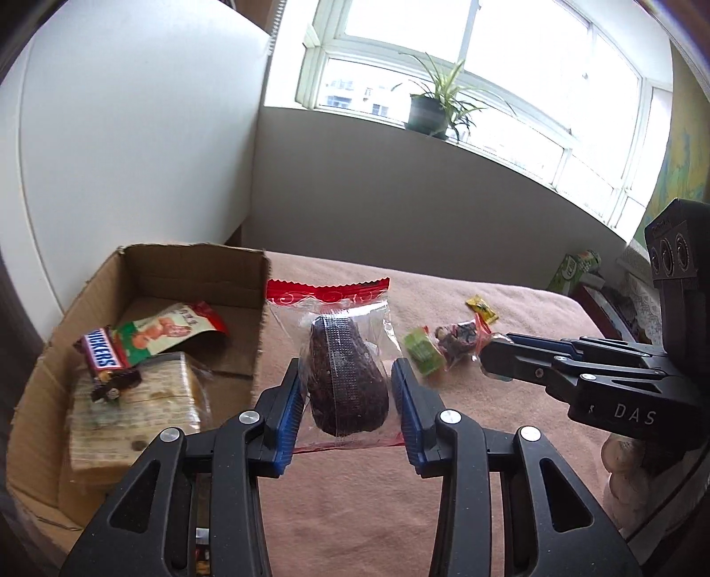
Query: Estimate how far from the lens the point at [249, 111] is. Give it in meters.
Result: 0.505
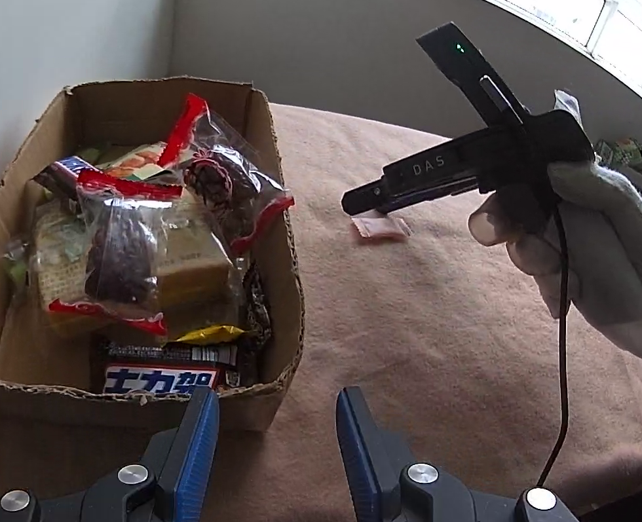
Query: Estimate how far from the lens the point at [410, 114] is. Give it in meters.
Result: 0.874
